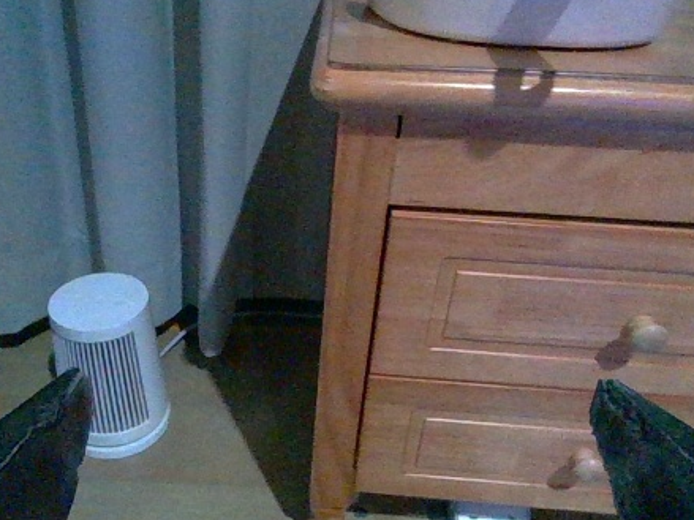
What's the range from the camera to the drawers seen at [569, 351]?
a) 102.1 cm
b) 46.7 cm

b) 46.7 cm

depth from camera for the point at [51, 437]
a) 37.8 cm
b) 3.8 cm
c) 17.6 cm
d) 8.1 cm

d) 8.1 cm

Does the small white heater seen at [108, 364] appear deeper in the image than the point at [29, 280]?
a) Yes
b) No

b) No

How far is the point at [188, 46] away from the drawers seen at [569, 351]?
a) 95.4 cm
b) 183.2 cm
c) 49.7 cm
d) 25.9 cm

c) 49.7 cm

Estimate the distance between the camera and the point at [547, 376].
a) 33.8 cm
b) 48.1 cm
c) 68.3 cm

b) 48.1 cm

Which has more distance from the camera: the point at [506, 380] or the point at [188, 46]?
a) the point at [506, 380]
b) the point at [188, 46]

b) the point at [188, 46]

